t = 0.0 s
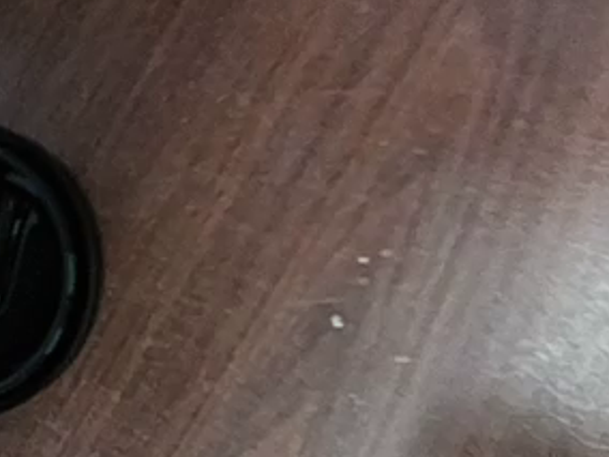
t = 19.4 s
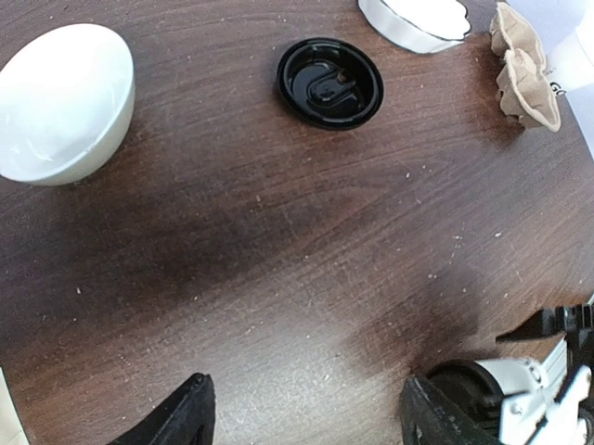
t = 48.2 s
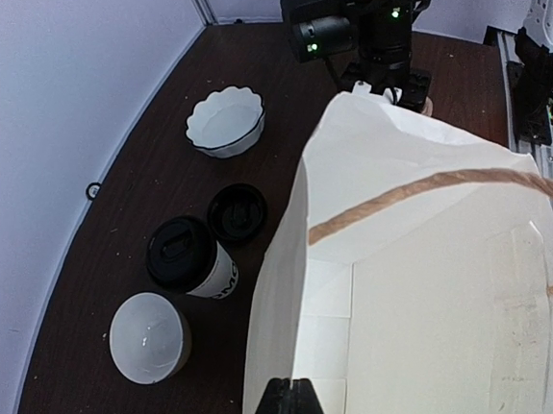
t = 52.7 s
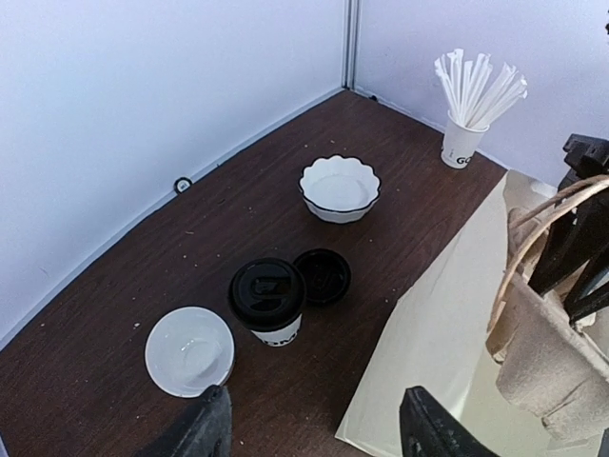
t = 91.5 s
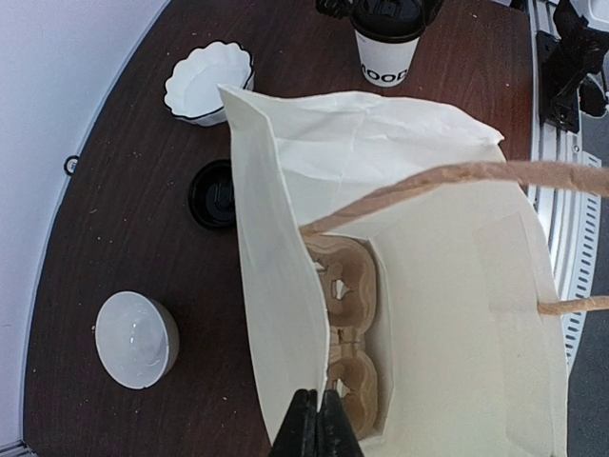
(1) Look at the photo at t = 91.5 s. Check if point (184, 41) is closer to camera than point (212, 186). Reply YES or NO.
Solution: NO
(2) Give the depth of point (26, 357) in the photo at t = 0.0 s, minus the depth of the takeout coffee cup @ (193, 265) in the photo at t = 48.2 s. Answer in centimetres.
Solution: -11.7
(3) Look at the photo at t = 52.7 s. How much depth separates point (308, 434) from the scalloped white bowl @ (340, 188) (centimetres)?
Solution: 22.7
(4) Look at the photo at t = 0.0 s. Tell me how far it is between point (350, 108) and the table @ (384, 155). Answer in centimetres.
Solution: 2.0
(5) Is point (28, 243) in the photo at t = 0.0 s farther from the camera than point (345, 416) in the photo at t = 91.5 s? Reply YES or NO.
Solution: YES
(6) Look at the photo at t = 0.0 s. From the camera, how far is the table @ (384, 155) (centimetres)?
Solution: 24.0
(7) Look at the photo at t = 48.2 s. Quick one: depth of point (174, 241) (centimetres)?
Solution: 33.6
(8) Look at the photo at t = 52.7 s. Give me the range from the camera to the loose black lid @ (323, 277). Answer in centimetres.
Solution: 47.1
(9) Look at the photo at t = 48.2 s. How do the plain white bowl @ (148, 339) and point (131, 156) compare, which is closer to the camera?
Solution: plain white bowl @ (148, 339)
